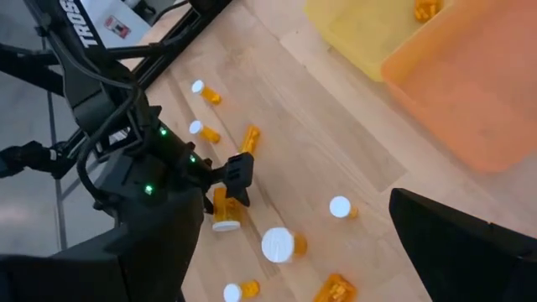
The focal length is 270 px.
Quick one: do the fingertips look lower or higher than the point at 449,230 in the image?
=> higher
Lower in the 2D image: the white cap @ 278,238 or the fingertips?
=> the white cap @ 278,238
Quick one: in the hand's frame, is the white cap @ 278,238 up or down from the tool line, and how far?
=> 174 millimeters down
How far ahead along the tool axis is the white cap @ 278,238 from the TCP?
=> 196 millimeters
